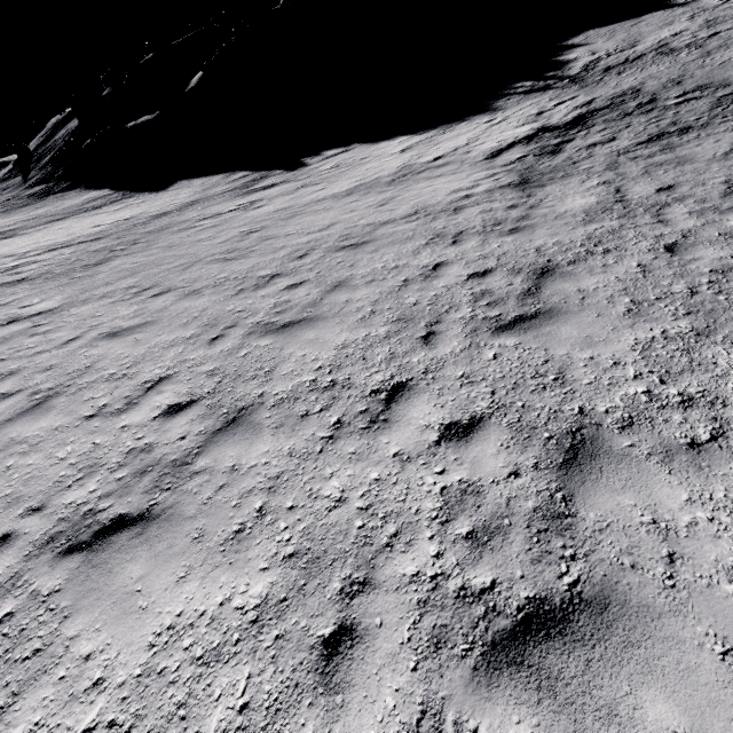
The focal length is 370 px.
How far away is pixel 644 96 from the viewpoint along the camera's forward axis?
1580 centimetres

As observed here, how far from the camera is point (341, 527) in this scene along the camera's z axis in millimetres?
3406

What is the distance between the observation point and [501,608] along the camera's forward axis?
266 cm

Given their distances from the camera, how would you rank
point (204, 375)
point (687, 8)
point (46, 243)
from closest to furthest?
point (204, 375) → point (46, 243) → point (687, 8)

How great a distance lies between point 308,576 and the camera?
121 inches

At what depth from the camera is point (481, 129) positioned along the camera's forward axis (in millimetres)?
18969

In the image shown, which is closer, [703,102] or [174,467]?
[174,467]

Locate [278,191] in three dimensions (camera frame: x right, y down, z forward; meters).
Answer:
(-4.63, -9.23, 19.38)

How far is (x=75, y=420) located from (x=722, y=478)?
8.06 m

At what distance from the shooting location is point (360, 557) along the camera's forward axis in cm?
315

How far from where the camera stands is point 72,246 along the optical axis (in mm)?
18453

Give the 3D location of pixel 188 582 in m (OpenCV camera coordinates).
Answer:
(-1.58, 1.92, 3.26)

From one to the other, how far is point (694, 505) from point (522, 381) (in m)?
1.96

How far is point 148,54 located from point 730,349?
87.0 m

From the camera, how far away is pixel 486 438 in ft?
13.0

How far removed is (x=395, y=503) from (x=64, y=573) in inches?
130

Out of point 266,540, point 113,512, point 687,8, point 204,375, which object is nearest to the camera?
point 266,540

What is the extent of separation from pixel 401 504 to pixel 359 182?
16517 mm

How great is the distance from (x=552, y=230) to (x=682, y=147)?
688 cm

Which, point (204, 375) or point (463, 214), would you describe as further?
point (463, 214)

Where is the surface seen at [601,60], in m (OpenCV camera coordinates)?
(14.30, -18.61, 22.27)

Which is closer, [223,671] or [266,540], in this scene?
[223,671]

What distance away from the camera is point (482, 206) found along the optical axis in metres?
10.6
